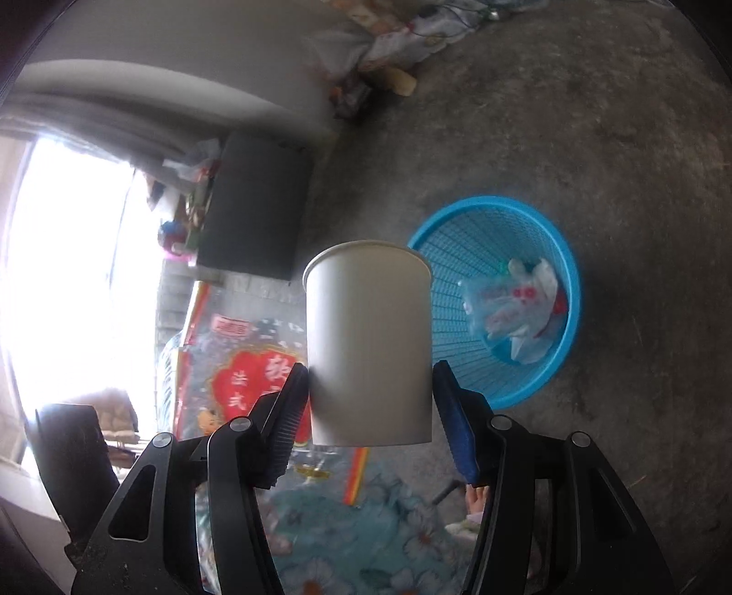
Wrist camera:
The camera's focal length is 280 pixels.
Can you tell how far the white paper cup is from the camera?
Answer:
I'd say 9.8 cm.
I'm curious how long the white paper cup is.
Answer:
Roughly 7.4 cm at its longest.
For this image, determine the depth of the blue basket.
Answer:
36.4 cm, roughly.
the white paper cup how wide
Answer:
Something like 4.8 cm.
